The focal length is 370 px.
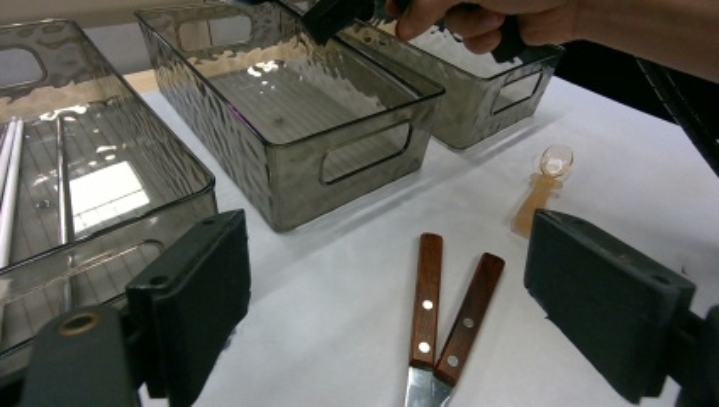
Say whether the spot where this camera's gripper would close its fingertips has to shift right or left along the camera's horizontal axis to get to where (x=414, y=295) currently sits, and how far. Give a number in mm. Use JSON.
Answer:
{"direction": "right", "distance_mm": 25}

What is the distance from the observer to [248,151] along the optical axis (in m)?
0.24

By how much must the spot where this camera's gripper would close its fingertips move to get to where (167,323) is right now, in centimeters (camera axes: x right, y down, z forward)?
(-4.3, 1.3, -5.1)

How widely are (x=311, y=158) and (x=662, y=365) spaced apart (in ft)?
0.64

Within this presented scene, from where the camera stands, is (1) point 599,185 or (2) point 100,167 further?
(1) point 599,185

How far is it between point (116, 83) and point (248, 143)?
0.406 feet

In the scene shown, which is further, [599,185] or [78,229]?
[599,185]

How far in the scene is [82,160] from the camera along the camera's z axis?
11.53 inches

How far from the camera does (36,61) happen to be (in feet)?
1.01

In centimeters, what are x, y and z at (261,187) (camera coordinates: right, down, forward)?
(-6.5, -1.1, 24.6)

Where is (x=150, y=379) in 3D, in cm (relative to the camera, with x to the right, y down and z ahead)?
(-3.8, 3.2, 6.6)

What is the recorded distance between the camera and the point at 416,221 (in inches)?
11.21

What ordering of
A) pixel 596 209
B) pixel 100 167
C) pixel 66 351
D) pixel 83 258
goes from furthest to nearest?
pixel 596 209 → pixel 100 167 → pixel 83 258 → pixel 66 351

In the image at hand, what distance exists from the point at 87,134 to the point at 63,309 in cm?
18.2

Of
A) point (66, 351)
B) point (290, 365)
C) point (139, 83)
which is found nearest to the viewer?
point (66, 351)

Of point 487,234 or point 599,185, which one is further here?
point 599,185

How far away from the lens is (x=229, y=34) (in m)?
0.41

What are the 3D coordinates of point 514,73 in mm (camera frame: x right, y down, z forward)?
(141, -118, 333)

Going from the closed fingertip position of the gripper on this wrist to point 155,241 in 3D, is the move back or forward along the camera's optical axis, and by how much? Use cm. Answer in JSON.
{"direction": "forward", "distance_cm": 6.1}

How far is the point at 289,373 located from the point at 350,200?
0.14 meters

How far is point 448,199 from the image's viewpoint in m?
0.31

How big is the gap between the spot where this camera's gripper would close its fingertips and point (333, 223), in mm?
164

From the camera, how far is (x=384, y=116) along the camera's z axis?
9.76 inches

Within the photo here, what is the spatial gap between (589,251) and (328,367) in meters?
0.16

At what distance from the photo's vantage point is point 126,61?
1.434 ft

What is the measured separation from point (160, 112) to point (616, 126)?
0.51 meters

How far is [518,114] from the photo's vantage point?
0.40 metres
